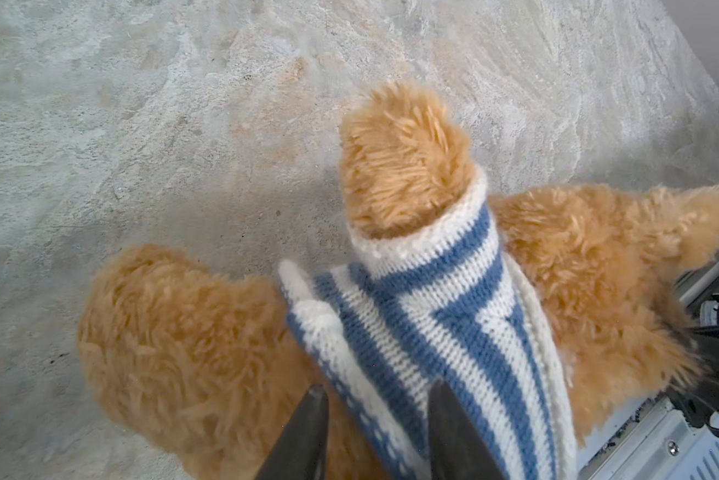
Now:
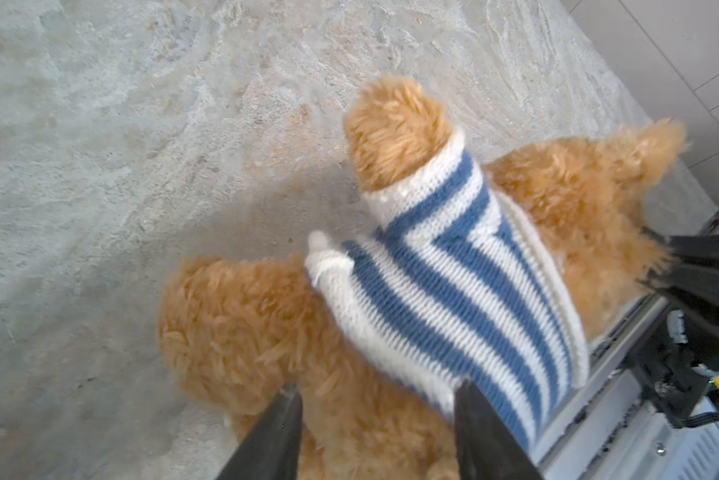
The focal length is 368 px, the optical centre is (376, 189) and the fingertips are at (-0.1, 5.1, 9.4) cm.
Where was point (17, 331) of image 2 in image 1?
out of view
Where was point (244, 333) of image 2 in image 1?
[170, 374]
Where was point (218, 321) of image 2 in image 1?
[142, 351]
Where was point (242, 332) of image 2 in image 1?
[168, 373]
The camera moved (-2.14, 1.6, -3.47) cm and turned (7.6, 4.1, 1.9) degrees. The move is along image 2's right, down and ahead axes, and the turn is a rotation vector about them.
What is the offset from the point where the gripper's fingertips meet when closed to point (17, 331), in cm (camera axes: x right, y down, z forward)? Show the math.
In image 1: out of view, so can't triangulate
Depth by eye ≈ 21.6 cm
Right of the camera ≈ -21.2 cm
Down from the camera ≈ 7.7 cm
Offset = (right, down, depth) - fingertips = (-21.2, 7.7, 21.6) - (-0.1, 5.1, 9.4) = (-21.1, 2.6, 12.2) cm
Between the fingers? no
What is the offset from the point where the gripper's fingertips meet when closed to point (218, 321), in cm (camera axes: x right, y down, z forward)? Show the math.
In image 1: (142, 351)
Lens distortion: small
Corrected for the turn = (142, 351) rotated by (-7.6, -4.1, -1.9) degrees = (90, 433)
Disparity in x = 90 - 218 = -128 px
Pixels from centre = 90 - 376 = -286 px
Depth = (focal length × move right - pixels from centre × move ahead) / disparity = (368 × (-2.14) - (-286) × (-3.47)) / (-128) = (-787.52 - 992.42) / (-128) = -1779.94 / (-128) = 13.9 cm
Right of the camera ≈ -6.0 cm
Down from the camera ≈ 4.6 cm
Offset = (right, down, depth) - fingertips = (-6.0, 4.6, 13.9) - (-0.1, 5.1, 9.4) = (-5.9, -0.5, 4.5) cm
Between the fingers? no
